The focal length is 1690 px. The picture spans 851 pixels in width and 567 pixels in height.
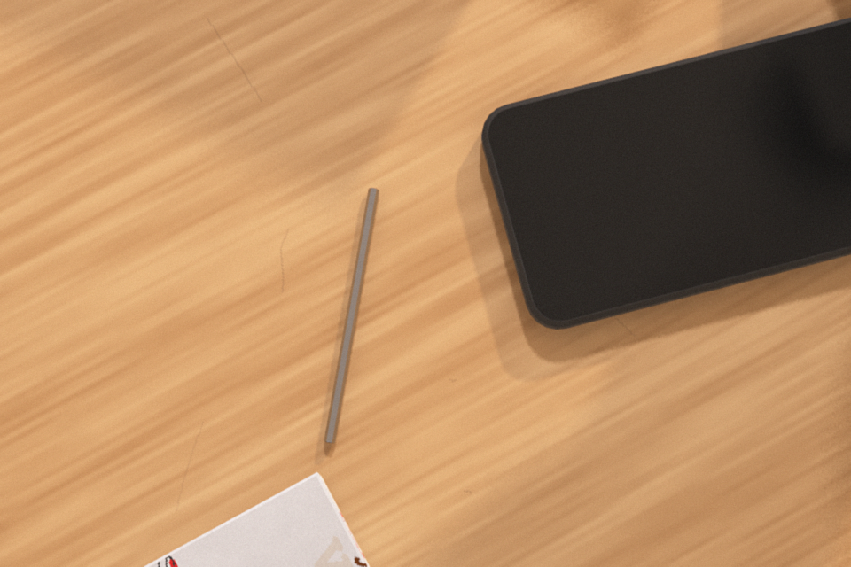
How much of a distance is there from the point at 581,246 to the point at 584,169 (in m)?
0.03

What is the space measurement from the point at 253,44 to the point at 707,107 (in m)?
0.15

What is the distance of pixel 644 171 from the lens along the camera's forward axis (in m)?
0.54

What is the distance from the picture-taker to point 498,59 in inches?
21.98

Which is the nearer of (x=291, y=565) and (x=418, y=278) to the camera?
(x=291, y=565)

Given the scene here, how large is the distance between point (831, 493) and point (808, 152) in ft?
0.36

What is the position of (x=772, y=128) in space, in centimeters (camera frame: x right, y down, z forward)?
(11.2, -5.0, 54.6)

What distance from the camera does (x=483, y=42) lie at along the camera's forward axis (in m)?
0.56

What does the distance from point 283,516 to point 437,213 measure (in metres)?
0.11

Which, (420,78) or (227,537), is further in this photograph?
(420,78)

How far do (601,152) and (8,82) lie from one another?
195mm

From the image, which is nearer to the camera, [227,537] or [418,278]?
[227,537]

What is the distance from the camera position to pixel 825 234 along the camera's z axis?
0.54 m

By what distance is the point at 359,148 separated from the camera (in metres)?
0.55

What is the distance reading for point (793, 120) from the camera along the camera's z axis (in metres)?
0.55

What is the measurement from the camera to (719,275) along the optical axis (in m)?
0.54

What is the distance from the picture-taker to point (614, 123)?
54.6 cm

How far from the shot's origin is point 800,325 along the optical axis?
544mm

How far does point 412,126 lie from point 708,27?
10.4 cm

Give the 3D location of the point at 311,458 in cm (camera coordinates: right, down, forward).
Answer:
(-3.6, 5.5, 53.6)

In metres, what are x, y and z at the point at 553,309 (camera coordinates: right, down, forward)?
(0.041, 0.008, 0.536)
